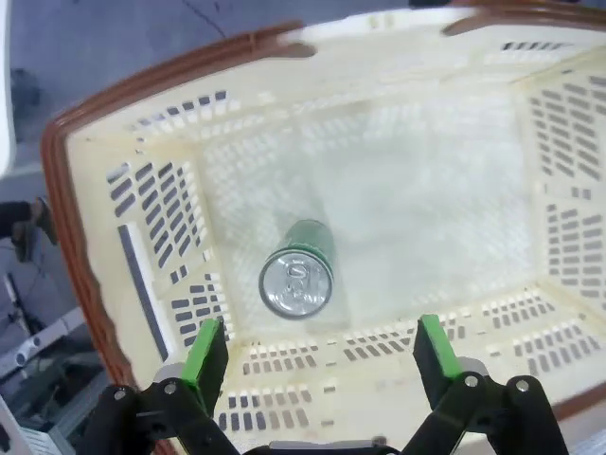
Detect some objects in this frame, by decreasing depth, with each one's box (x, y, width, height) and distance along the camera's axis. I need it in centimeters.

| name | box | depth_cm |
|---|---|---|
| white plastic laundry basket | [43, 5, 563, 444] | 32.1 |
| green soda can | [258, 220, 76, 99] | 23.1 |

